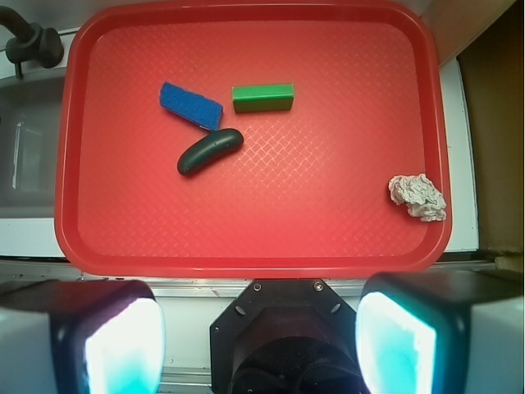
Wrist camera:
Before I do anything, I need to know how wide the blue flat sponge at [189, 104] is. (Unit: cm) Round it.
3 cm.
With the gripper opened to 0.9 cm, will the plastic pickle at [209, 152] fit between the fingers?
Nope.
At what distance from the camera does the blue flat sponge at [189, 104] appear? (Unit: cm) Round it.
27 cm.
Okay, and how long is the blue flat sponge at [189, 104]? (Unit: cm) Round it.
7 cm.
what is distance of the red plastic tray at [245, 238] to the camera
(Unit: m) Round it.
0.28 m.
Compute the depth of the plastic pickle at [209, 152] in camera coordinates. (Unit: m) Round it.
0.26 m.
